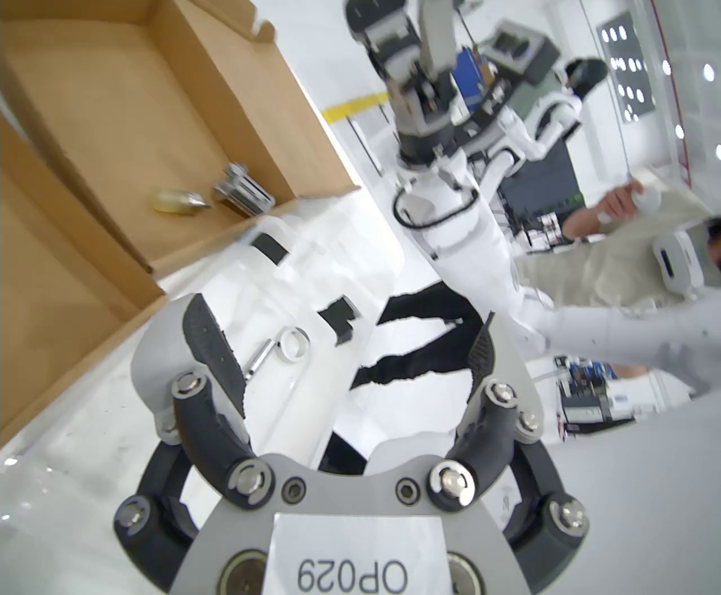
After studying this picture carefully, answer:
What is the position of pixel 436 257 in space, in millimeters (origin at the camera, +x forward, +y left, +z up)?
(391, -125, 67)

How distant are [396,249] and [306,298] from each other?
0.351m

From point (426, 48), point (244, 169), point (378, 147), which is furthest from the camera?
point (378, 147)

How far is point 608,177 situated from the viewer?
5.077 metres

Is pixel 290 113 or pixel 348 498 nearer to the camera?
pixel 348 498

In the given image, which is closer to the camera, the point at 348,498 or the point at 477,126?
the point at 348,498

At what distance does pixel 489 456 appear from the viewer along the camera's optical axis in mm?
67

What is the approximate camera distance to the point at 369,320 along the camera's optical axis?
53.6 centimetres

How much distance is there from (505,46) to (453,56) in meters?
0.103

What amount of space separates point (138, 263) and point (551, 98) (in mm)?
2494

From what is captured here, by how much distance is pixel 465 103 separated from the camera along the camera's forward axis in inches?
86.82

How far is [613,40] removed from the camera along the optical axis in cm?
424.3

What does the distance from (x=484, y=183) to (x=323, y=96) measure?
1.411 meters

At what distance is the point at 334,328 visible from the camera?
382 mm

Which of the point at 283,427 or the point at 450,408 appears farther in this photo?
the point at 450,408

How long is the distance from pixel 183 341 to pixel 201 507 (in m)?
0.275

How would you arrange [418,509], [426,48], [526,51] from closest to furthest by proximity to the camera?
[418,509] → [426,48] → [526,51]

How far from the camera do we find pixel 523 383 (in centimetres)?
8.9

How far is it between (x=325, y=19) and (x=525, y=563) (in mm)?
3152

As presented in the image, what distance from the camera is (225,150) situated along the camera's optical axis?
370 mm

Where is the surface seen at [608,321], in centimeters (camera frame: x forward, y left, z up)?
(39.6, -39.9, -2.6)

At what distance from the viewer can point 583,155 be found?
16.745ft

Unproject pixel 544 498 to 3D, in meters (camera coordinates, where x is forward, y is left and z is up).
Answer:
(0.066, -0.051, -0.051)
